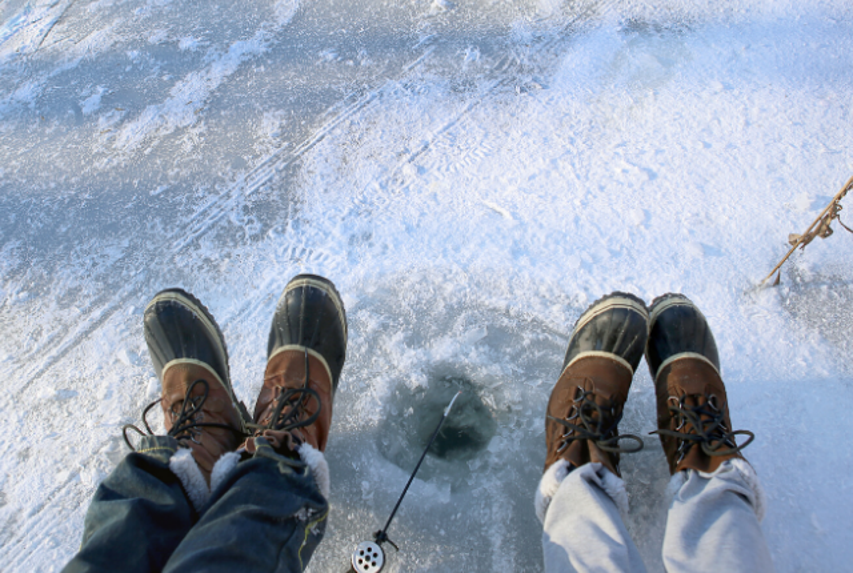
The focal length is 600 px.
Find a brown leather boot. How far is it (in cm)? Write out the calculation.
Location: (192, 377)
Endpoints: (168, 289), (209, 483)
Span in pixels = sqrt((209 - 168)^2 + (483 - 289)^2) = 198 px
True span ≈ 27.4 cm
Distance from the camera = focal length * true span / span in pixels = 600 * 27.4 / 198 = 83.0 cm
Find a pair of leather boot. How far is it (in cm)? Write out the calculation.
Location: (283, 376)
Endpoints: (125, 432), (344, 355)
Span in pixels = sqrt((344 - 125)^2 + (432 - 355)^2) = 232 px
True span ≈ 32.2 cm
Distance from the camera = focal length * true span / span in pixels = 600 * 32.2 / 232 = 83.3 cm
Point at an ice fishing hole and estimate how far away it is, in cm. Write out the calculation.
Location: (425, 417)
Endpoints: (380, 433), (491, 411)
Span in pixels = sqrt((491 - 380)^2 + (433 - 411)^2) = 113 px
True span ≈ 16.2 cm
Distance from the camera = focal length * true span / span in pixels = 600 * 16.2 / 113 = 86.0 cm
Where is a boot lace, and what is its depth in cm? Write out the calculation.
Location: (181, 419)
Endpoints: (121, 433), (243, 432)
Span in pixels = sqrt((243 - 121)^2 + (433 - 432)^2) = 122 px
True span ≈ 15.7 cm
Distance from the camera = focal length * true span / span in pixels = 600 * 15.7 / 122 = 77.2 cm
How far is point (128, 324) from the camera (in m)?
0.961
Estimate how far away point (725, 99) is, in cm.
111.6
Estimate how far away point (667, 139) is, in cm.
107.3
